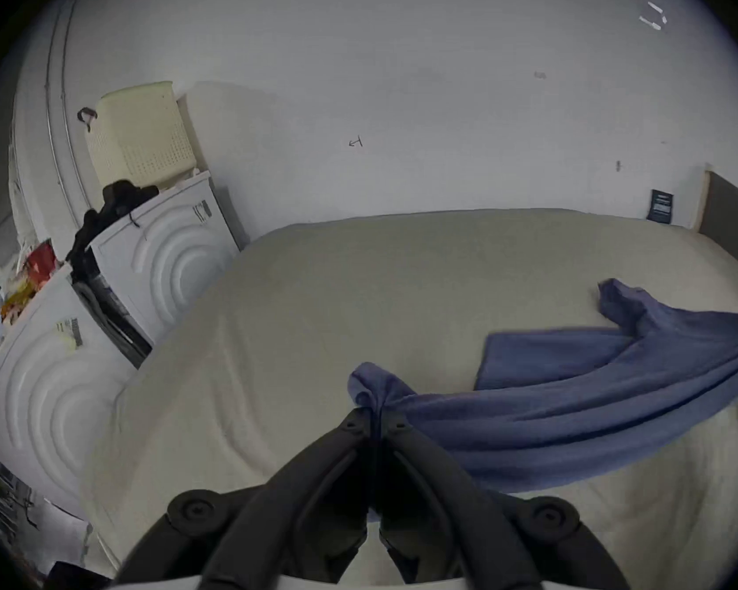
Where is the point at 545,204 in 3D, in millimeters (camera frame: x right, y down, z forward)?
(618, -328, 706)

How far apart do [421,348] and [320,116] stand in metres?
0.822

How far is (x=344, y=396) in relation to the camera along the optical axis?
305mm

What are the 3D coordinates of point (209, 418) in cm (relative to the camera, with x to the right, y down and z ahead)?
(-24.9, 18.7, 30.3)

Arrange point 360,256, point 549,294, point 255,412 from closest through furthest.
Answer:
point 255,412, point 549,294, point 360,256

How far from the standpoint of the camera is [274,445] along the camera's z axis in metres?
0.261

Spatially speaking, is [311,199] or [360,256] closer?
[360,256]

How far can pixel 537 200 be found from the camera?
70.9 cm

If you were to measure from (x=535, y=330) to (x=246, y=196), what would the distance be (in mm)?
1125

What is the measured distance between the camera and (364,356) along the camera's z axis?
0.352m

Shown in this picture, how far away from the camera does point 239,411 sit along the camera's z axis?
1.015ft

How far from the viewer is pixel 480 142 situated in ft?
2.159

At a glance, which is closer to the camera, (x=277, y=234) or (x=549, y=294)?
(x=549, y=294)

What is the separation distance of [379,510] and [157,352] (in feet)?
2.170

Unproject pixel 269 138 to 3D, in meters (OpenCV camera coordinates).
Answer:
(-0.379, -0.596, 0.788)

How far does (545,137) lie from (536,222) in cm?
32.0

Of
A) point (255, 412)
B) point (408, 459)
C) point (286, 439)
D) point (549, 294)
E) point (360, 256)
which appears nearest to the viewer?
point (408, 459)

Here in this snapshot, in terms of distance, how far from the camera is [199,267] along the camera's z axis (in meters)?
0.784

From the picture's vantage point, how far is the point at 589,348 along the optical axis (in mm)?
243

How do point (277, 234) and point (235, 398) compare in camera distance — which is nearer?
point (235, 398)

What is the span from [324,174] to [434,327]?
739mm

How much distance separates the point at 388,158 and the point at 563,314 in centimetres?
70.8

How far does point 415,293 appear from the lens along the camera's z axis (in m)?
0.444
